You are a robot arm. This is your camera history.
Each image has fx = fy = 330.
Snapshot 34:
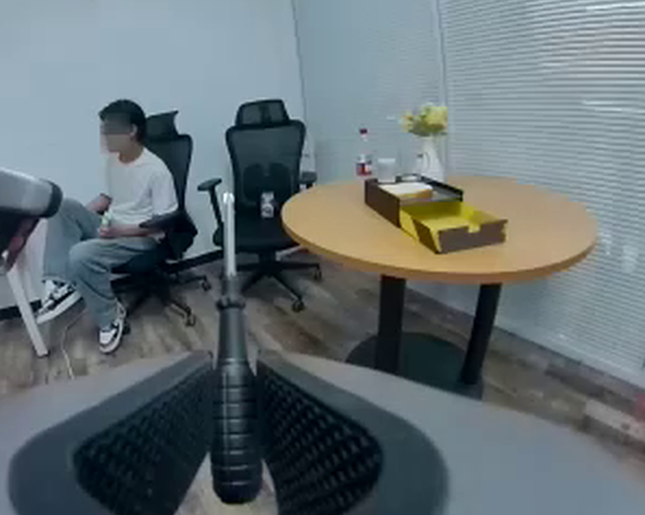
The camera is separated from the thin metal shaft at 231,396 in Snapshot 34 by 0.1 meters.
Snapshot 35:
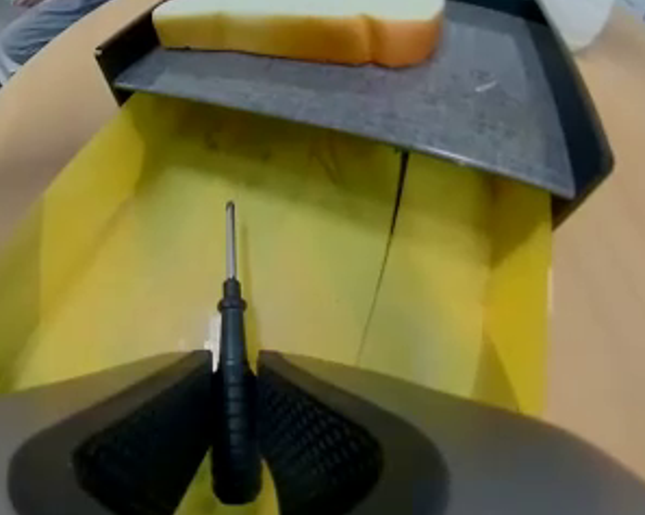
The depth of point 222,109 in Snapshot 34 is 2.0 meters.
